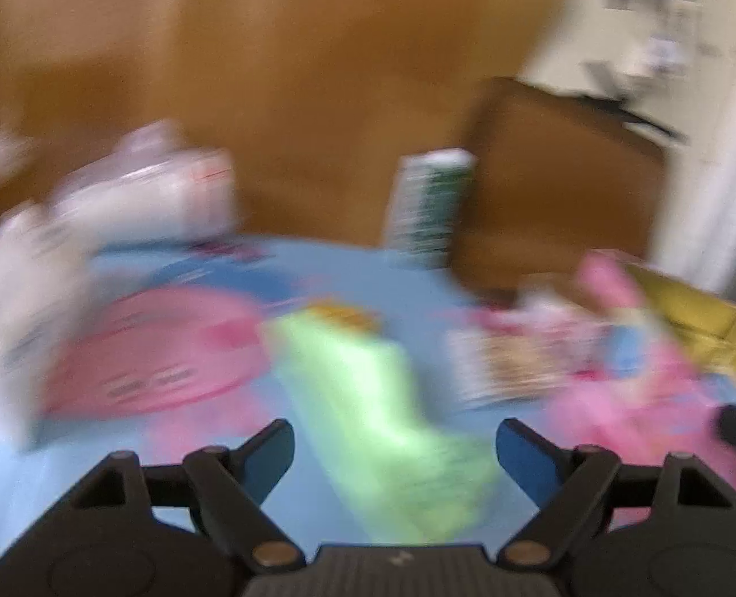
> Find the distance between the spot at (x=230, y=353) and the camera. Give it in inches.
Depth: 10.4 inches.
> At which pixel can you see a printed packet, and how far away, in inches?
(x=510, y=363), 11.1 inches
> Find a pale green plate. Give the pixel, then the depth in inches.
I don't see any pale green plate in this image.
